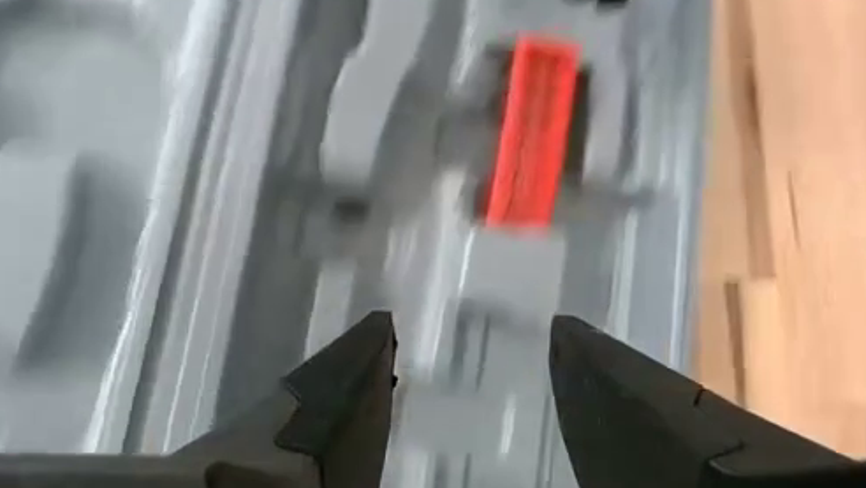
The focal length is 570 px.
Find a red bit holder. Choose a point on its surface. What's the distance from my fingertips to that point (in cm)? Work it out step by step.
Where the fingertips would meet: pixel (471, 339), depth ≈ 11.0 cm
Red bit holder: pixel (544, 59), depth ≈ 16.5 cm
Forward = object depth − fingertip depth = 16.5 − 11.0 = 5.5 cm
Right of the fingertips ≈ 2.7 cm
Down from the fingertips ≈ -7.1 cm
Straight-line distance = √(forward² + right² + down²) = √(5.5² + 2.7² + (-7.1)²) = 9.4 cm
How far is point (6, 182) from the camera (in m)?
0.14
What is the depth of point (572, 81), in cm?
16.8
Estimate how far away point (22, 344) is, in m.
0.13
